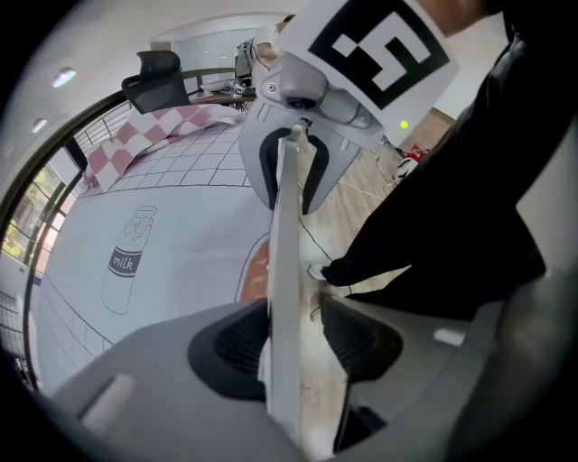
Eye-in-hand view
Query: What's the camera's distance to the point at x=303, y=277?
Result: approx. 91.1 cm
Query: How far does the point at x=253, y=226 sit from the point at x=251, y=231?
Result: approx. 1.0 cm
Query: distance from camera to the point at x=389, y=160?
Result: approx. 214.3 cm
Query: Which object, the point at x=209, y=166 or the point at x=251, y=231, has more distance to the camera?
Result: the point at x=209, y=166
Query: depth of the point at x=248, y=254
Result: approx. 17.4 cm
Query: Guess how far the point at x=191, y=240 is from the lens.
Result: approx. 17.1 cm
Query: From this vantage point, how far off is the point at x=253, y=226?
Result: approx. 19.7 cm
